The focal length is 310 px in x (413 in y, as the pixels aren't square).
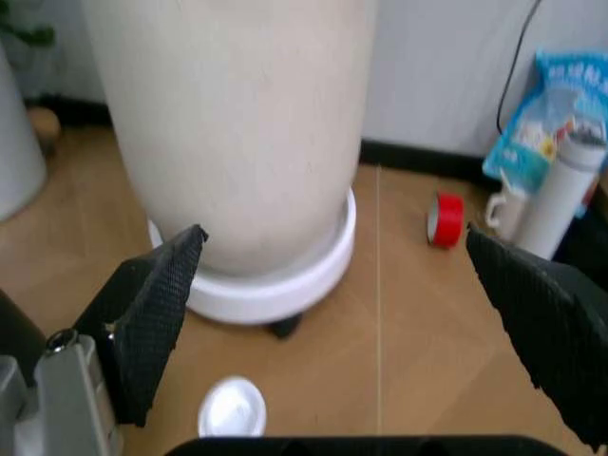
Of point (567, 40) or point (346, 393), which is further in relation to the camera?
point (567, 40)

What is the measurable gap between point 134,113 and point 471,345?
1.982 ft

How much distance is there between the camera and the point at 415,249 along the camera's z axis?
27.21 inches

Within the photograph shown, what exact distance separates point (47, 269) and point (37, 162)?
0.287m

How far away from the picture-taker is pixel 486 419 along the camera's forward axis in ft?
1.503

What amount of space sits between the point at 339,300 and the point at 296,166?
26.8cm

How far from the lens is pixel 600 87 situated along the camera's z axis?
0.613m

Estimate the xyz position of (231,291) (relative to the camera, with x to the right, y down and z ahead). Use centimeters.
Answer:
(-11.2, 7.6, 49.3)

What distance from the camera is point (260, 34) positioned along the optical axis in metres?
0.319

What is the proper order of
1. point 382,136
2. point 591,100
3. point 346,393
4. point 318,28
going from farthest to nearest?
1. point 382,136
2. point 591,100
3. point 346,393
4. point 318,28

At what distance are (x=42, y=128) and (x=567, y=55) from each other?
1.355 m

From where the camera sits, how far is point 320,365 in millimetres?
511

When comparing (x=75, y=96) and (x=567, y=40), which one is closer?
(x=567, y=40)

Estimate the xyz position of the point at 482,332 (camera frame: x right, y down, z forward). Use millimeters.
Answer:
(336, 145, 555)

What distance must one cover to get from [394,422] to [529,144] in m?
0.546

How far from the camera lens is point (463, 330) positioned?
1.831ft

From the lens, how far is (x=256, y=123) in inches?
14.24

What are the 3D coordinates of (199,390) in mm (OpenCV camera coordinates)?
(-161, 193, 479)

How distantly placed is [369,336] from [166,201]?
378 mm

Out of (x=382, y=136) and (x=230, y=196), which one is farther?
(x=382, y=136)

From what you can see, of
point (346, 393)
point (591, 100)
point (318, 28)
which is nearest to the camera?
point (318, 28)

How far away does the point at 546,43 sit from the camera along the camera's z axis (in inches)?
27.73

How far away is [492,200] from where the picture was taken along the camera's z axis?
697 millimetres
